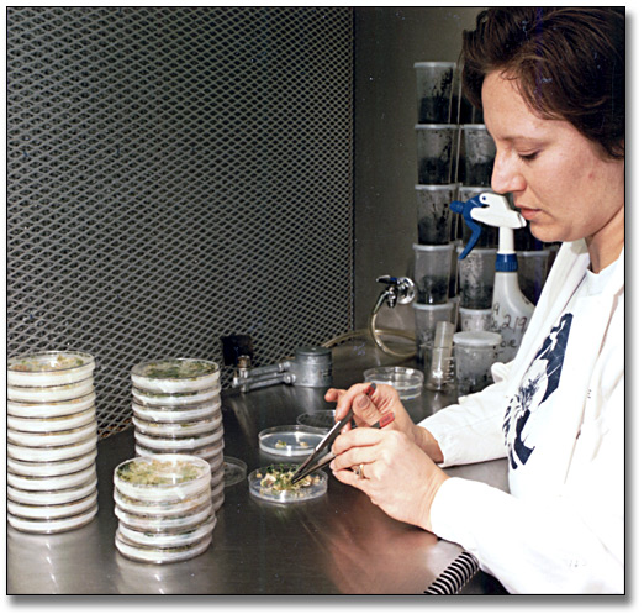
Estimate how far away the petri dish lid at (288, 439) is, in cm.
152.8
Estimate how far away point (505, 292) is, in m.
1.938
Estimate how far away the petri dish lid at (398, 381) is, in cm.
190.1
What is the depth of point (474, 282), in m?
2.043
